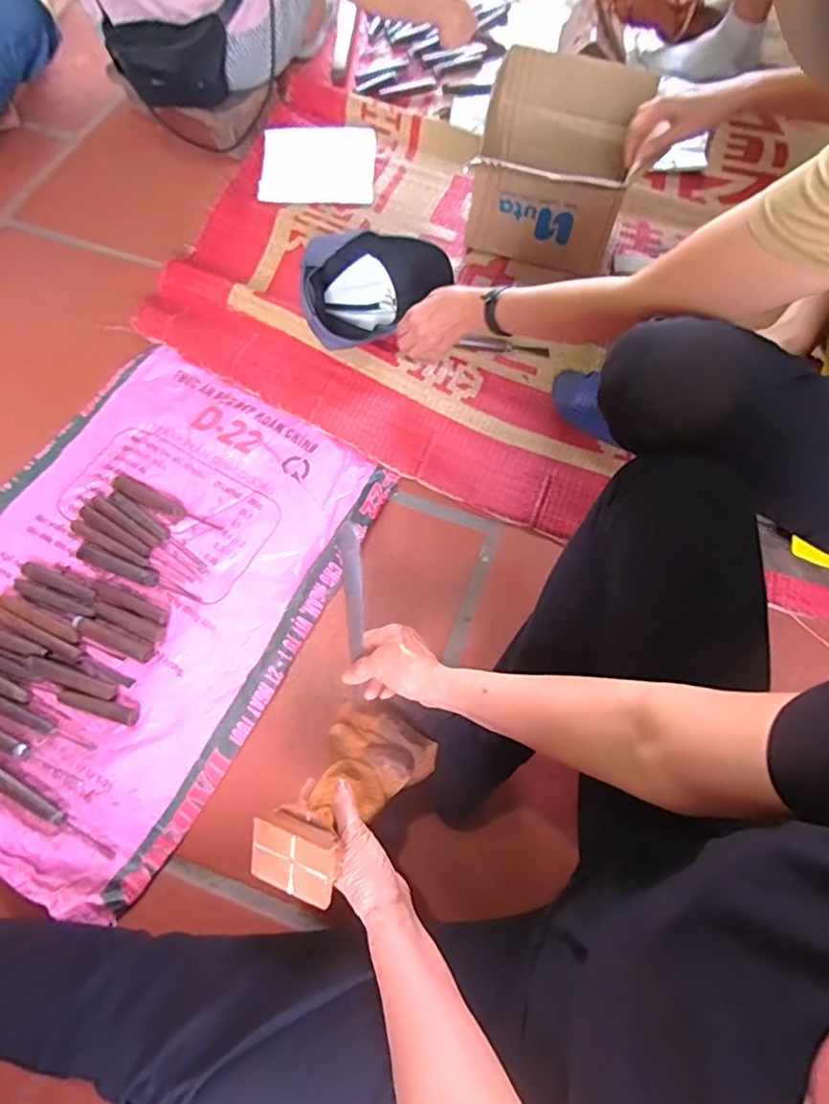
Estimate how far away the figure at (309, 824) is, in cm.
57.4
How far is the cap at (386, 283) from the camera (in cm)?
89.0
